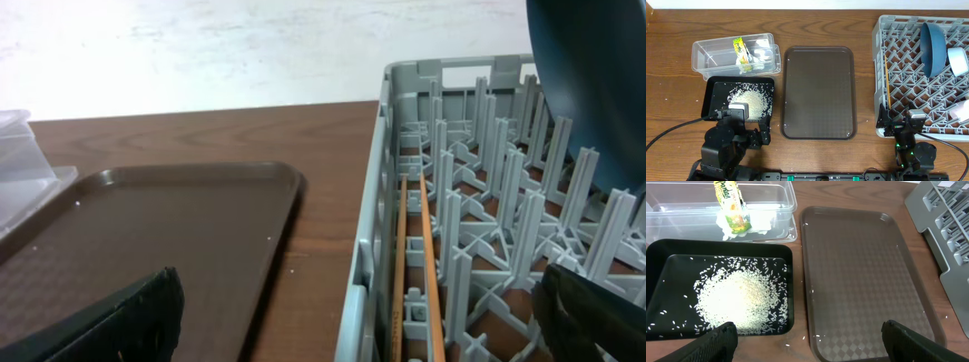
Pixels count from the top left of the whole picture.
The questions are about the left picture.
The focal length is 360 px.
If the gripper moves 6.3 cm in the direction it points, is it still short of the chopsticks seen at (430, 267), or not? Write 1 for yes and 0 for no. 1
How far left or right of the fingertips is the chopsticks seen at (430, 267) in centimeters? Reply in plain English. Close to 5.8 cm to the right.
